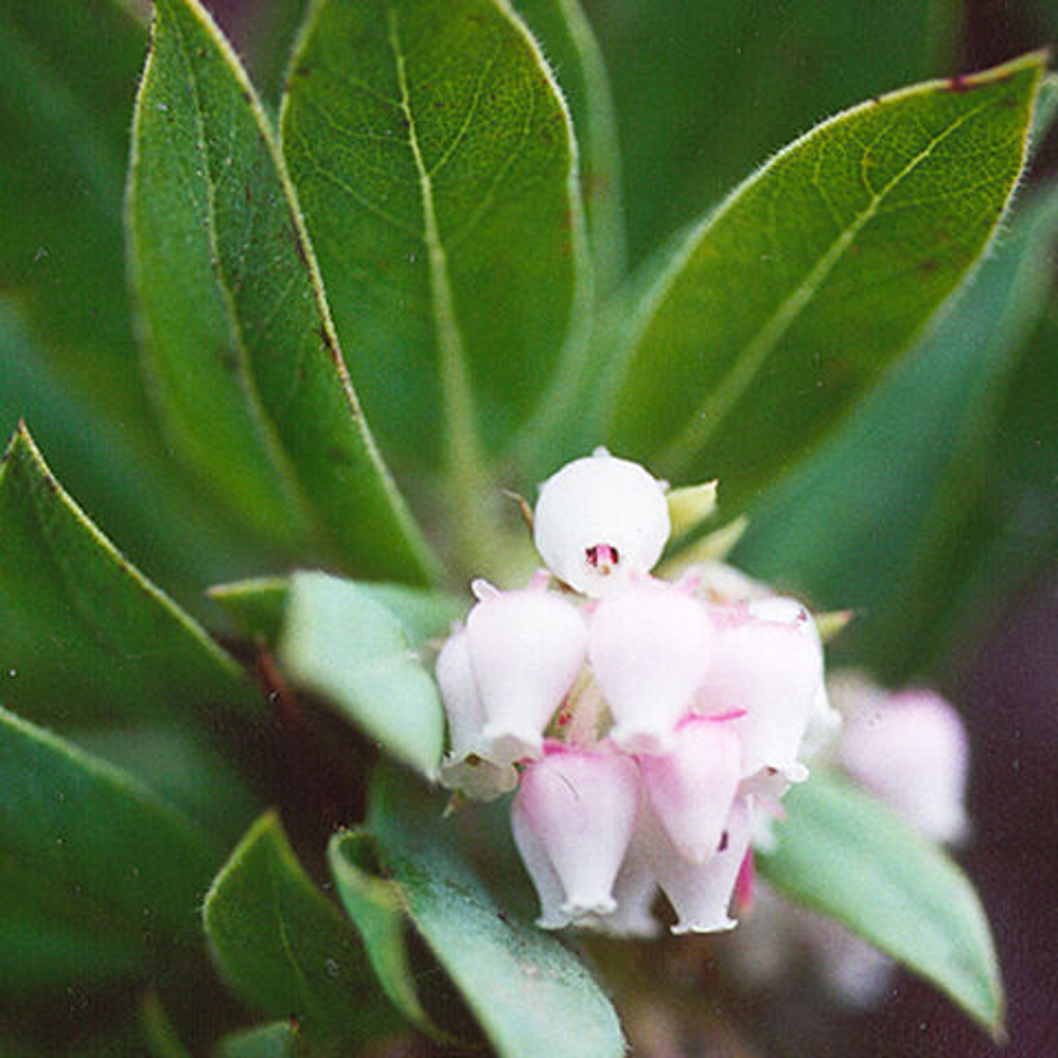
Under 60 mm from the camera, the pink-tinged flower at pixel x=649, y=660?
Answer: no
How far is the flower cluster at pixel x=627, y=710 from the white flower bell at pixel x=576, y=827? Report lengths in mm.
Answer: From the flower cluster at pixel x=627, y=710 to the white flower bell at pixel x=576, y=827 it is 6 mm.
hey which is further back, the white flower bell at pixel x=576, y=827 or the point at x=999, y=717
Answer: Comparing how far the white flower bell at pixel x=576, y=827 and the point at x=999, y=717 are from the camera, the farther is the point at x=999, y=717.
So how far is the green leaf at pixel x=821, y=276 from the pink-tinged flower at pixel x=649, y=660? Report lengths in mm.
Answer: Measured point to point, the green leaf at pixel x=821, y=276 and the pink-tinged flower at pixel x=649, y=660 are 25 mm apart.
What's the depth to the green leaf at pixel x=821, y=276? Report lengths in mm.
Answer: From where the picture was taken, the green leaf at pixel x=821, y=276 is about 109 mm away.
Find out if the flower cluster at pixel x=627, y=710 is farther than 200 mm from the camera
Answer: no
